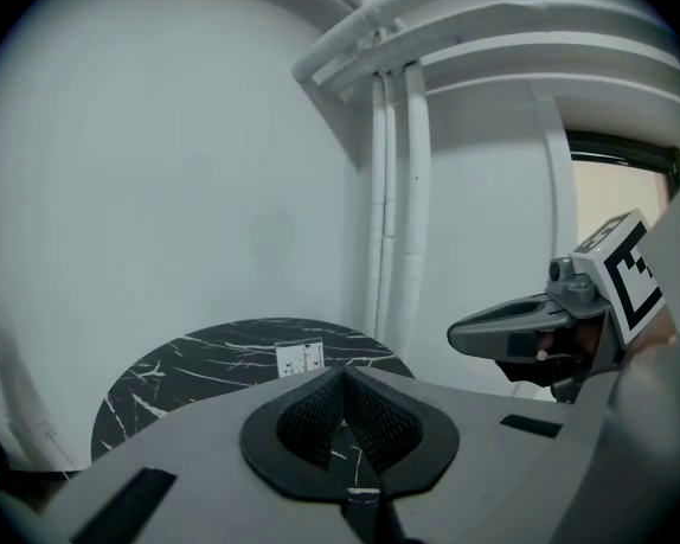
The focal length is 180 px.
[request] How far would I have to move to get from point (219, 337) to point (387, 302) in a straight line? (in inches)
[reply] 27.5
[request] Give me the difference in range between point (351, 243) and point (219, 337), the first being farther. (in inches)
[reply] 20.8
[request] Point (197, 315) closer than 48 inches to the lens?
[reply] yes
